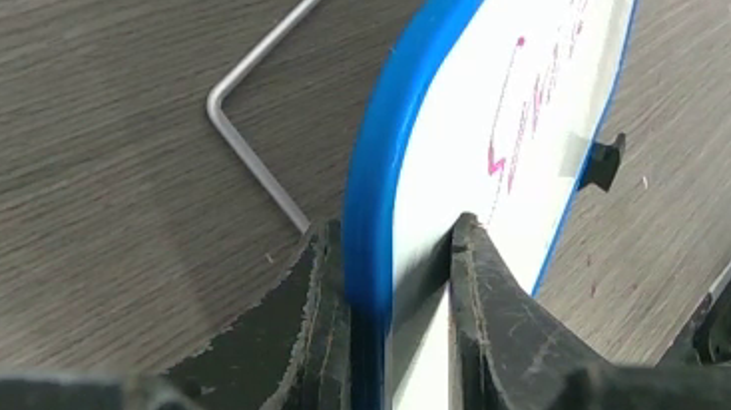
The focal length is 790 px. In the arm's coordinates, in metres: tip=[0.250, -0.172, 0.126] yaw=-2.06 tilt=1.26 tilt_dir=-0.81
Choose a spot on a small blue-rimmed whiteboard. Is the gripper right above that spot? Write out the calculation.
Small blue-rimmed whiteboard: at (494, 90)
Where the gripper would land: (118, 276)
Offset right in the picture ~ 0.004 m
Offset up in the picture ~ 0.025 m
Picture right, in the arm's axes = (cos(yaw), sin(yaw)) = (cos(-2.06), sin(-2.06)) = (-0.470, -0.883)
Picture up, in the arm's axes = (-sin(yaw), cos(yaw)) = (0.883, -0.470)
Move = offset right * picture right + offset up * picture up = 0.004 * (-0.470, -0.883) + 0.025 * (0.883, -0.470) = (0.020, -0.015) m
Target = tip + move = (0.250, -0.172) + (0.020, -0.015) = (0.270, -0.187) m
Length of the move = sqrt(0.020**2 + (-0.015)**2) = 0.025 m
Lined up (within 0.02 m)? 0.025 >= 0.02, so no
